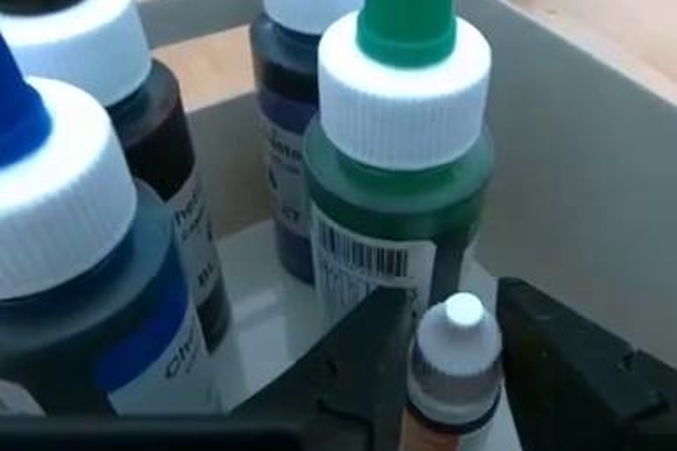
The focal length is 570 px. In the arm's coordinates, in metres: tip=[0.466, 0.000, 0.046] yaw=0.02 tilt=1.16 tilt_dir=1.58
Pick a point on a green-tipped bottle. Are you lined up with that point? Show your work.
Green-tipped bottle: at (404, 147)
Spot straight below the gripper: (452, 298)
Offset right in the picture: about -0.010 m
Offset up in the picture: about 0.003 m
Picture right, in the arm's axes = (cos(yaw), sin(yaw)) = (cos(0.02), sin(0.02)) = (1.000, 0.020)
Picture up, in the arm's axes = (-sin(yaw), cos(yaw)) = (-0.020, 1.000)
Move = offset right * picture right + offset up * picture up = -0.010 * (1.000, 0.020) + 0.003 * (-0.020, 1.000) = (-0.010, 0.003) m
New position = tip + move = (0.466, 0.000) + (-0.010, 0.003) = (0.456, 0.003) m
Distance to move = sqrt((-0.010)^2 + 0.003^2) = 0.010 m
Lined up (within 0.02 m)? 0.010 < 0.02, so yes
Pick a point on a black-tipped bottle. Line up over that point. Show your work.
Black-tipped bottle: at (78, 41)
Spot straight below the gripper: (452, 298)
Offset right in the picture: about -0.061 m
Offset up in the picture: about 0.015 m
Picture right, in the arm's axes = (cos(yaw), sin(yaw)) = (cos(0.02), sin(0.02)) = (1.000, 0.020)
Picture up, in the arm's axes = (-sin(yaw), cos(yaw)) = (-0.020, 1.000)
Move = offset right * picture right + offset up * picture up = -0.061 * (1.000, 0.020) + 0.015 * (-0.020, 1.000) = (-0.061, 0.014) m
New position = tip + move = (0.466, 0.000) + (-0.061, 0.014) = (0.405, 0.014) m
Distance to move = sqrt((-0.061)^2 + 0.014^2) = 0.063 m
Lined up to begin with (within 0.02 m)? 0.063 >= 0.02, so no
